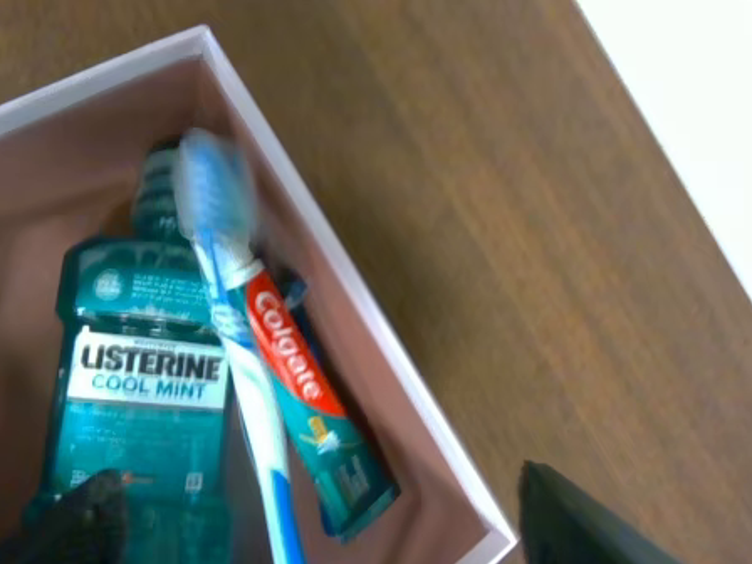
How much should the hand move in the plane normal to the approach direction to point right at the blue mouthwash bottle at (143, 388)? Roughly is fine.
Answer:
left by 6 centimeters and down by 4 centimeters
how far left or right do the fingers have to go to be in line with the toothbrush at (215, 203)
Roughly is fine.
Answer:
left by 3 centimeters
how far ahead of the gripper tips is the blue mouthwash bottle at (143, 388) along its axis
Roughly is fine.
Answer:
10 centimeters
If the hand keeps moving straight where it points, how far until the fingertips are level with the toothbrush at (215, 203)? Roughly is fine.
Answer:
11 centimeters
